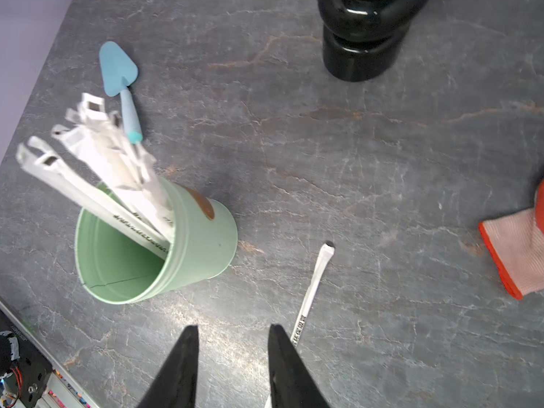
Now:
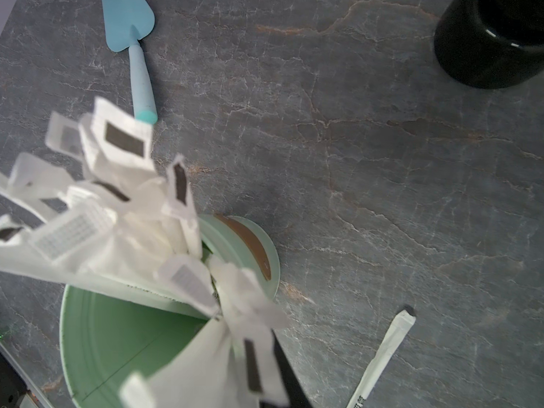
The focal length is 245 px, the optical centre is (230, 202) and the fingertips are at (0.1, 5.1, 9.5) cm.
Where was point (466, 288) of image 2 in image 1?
[366, 221]
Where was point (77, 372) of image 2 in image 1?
[84, 274]
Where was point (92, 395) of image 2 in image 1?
[96, 287]
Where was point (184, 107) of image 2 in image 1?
[161, 127]
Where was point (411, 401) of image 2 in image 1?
[340, 314]
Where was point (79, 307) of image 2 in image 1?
[84, 238]
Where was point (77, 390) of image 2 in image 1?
[85, 284]
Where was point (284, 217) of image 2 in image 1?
[237, 193]
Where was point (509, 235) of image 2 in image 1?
[389, 177]
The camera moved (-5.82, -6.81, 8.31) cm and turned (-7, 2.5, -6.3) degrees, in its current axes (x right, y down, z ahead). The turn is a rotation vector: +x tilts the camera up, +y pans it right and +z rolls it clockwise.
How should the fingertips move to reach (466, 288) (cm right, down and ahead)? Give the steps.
Same point in image 1: (366, 221)
Lens distortion: small
With the camera's turn undone = (366, 221) rotated by (7, -2.5, 6.3) degrees = (350, 205)
Shift in x = 350 − 466 = -116 px
Pixels from centre = 350 − 230 = 120 px
Depth = (focal length × move right − pixels from centre × move ahead) / shift = (245 × (-5.82) − 120 × 8.31) / (-116) = (-1425.9 − 997.2) / (-116) = -2423.1 / (-116) = 20.9 cm
Right of the camera ≈ 20.1 cm
Down from the camera ≈ 6.9 cm
From the fingertips = (right, down, depth) − fingertips = (20.1, 6.9, 20.9) − (0.1, 5.1, 9.5) = (20.0, 1.8, 11.4) cm
Between the fingers? no
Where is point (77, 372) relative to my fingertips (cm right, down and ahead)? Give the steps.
Same point in image 1: (84, 274)
Lens distortion: small
With the camera's turn undone = (84, 274) rotated by (7, -2.5, 6.3) degrees = (67, 227)
Shift in y = 227 − 372 = -145 px
Pixels from centre = 227 − 202 = 25 px
Depth = (focal length × move down − pixels from centre × move ahead) / shift = (245 × (-6.81) − 25 × 8.31) / (-145) = (-1668.45 − 207.75) / (-145) = -1876.2 / (-145) = 12.9 cm
Right of the camera ≈ -8.1 cm
Down from the camera ≈ 8.3 cm
From the fingertips = (right, down, depth) − fingertips = (-8.1, 8.3, 12.9) − (0.1, 5.1, 9.5) = (-8.2, 3.2, 3.4) cm
Between the fingers? no
